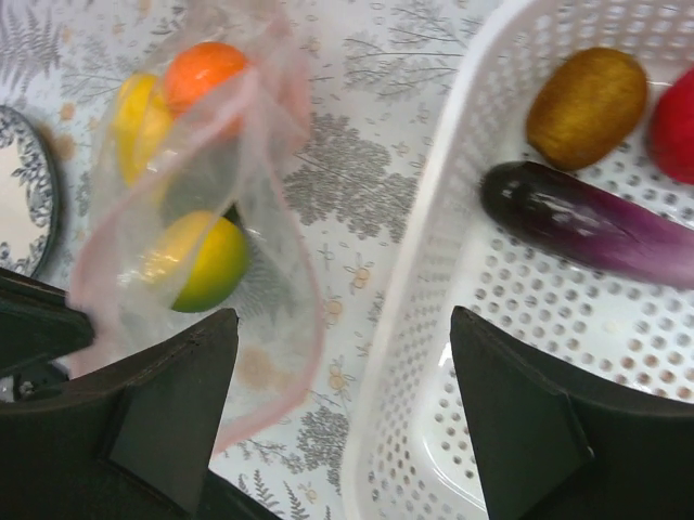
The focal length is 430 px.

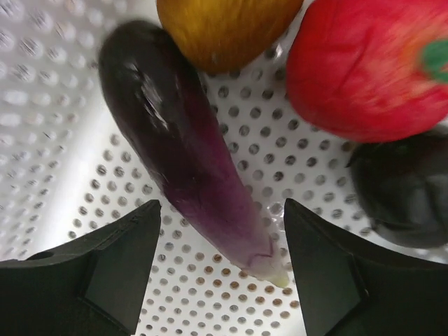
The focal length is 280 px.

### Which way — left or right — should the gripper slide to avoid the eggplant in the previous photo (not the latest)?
Left.

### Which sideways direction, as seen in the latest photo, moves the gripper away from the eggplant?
Right.

